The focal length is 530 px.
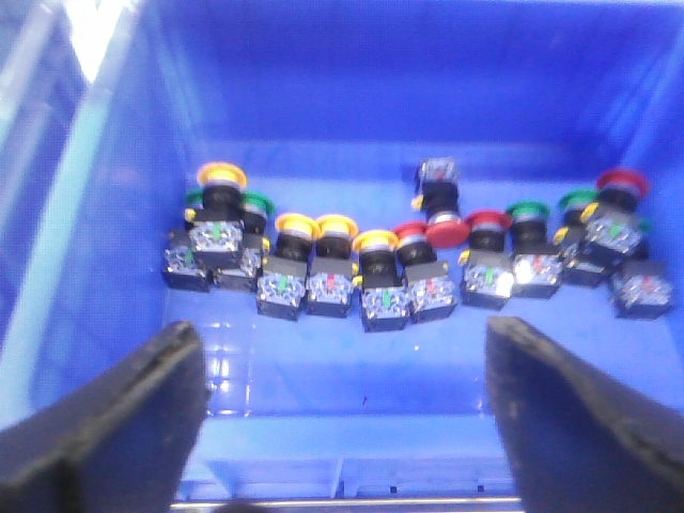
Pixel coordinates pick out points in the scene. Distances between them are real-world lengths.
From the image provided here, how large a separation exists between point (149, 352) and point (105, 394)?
15mm

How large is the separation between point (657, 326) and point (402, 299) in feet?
0.677

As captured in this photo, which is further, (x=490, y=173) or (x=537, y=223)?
(x=490, y=173)

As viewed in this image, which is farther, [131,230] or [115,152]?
[131,230]

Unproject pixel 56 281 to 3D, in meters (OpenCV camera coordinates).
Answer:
(-0.133, 0.022, 0.247)

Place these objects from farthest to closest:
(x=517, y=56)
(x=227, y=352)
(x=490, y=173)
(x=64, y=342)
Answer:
(x=490, y=173) → (x=517, y=56) → (x=227, y=352) → (x=64, y=342)

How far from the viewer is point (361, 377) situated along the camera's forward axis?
391 mm

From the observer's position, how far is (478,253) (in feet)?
1.383

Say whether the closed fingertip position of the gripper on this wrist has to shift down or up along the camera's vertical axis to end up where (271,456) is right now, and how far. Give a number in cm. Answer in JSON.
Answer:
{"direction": "down", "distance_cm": 5.6}

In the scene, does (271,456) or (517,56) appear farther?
(517,56)

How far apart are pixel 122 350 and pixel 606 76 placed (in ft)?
1.409

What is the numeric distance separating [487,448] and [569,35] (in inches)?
13.13

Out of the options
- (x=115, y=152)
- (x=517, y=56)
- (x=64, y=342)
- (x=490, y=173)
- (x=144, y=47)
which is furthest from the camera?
(x=490, y=173)

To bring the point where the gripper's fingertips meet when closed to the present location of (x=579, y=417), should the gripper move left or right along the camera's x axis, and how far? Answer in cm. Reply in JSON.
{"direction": "right", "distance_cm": 3.5}

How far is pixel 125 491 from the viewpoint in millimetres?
79

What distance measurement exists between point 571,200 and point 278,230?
0.827 feet

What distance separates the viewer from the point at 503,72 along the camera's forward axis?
0.441 metres

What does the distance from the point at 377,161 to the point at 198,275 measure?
203 millimetres

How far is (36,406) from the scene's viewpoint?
223 mm

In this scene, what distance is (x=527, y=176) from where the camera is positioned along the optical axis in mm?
500

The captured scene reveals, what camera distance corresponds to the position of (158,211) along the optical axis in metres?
0.393

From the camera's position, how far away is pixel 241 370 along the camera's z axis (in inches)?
15.24

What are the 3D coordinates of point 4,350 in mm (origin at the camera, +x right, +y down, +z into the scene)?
(-143, 49, 226)

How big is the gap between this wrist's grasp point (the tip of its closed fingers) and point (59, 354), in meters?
0.187

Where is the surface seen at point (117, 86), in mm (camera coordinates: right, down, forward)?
(-136, -90, 322)

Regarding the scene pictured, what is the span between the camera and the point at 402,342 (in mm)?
407

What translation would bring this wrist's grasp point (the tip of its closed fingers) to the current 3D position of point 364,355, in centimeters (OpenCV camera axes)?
(1.7, 5.9, 28.4)
